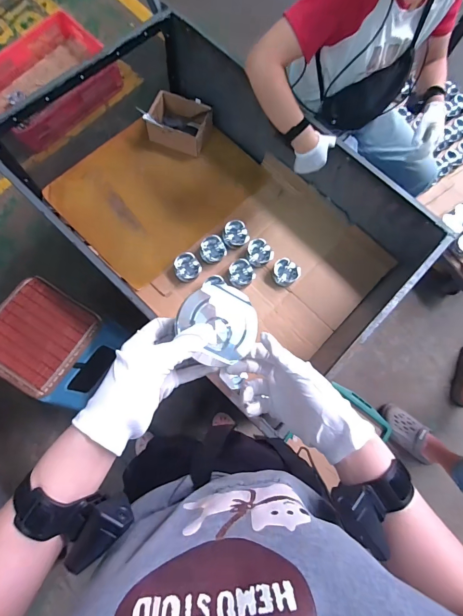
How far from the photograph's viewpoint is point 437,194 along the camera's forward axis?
4.816ft

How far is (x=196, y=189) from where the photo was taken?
116.9cm

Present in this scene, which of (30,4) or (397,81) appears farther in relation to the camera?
(30,4)

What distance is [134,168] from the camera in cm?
116.3

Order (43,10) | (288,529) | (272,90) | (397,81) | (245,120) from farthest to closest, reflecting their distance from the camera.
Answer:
(43,10) → (245,120) → (397,81) → (272,90) → (288,529)

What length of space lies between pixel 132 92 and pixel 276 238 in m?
1.226

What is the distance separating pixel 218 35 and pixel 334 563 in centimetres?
142.3

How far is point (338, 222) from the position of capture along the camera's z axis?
1116 mm

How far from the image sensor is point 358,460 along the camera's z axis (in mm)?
335

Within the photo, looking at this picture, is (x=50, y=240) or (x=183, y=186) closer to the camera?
(x=183, y=186)

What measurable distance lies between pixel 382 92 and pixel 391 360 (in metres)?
1.013

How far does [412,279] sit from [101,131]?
170.1cm

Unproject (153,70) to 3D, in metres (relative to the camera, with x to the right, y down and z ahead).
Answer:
(-0.389, -1.180, 1.645)

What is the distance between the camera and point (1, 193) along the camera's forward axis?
1509 millimetres

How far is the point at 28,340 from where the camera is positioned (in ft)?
3.169

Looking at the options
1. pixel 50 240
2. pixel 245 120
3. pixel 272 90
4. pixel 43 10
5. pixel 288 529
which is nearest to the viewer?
pixel 288 529

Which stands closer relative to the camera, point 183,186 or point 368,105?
point 368,105

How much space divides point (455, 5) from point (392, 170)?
1.429 ft

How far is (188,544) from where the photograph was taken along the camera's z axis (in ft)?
0.809

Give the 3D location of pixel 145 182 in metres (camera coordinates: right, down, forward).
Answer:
(-0.303, -0.441, 1.160)

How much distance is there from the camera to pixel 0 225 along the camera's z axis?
152.0 centimetres

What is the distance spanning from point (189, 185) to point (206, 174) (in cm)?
7.3

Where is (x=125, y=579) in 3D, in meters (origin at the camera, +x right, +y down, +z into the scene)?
(-0.071, 0.181, 0.221)
